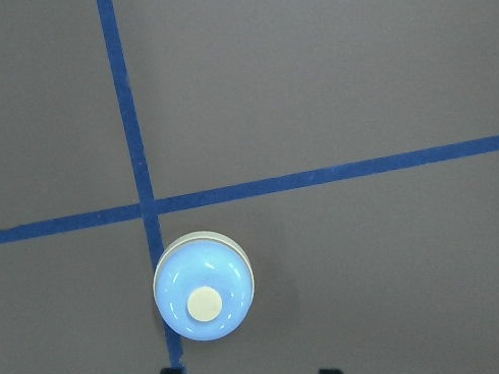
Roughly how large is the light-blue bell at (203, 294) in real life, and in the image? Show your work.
Actual size ≈ 6.4 cm
Opposite edges: (203, 232), (203, 339)
Size in pixels = 339 − 232 = 107 px
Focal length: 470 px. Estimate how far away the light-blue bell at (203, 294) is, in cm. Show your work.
Depth = focal length × actual size / size in pixels = 470 × 6.4 / 107 = 28.1 cm
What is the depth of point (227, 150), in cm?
31.1
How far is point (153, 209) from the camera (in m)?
0.311
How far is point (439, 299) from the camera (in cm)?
31.3
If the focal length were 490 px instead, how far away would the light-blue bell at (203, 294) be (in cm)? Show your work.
Depth = focal length × actual size / size in pixels = 490 × 6.4 / 107 = 29.3 cm
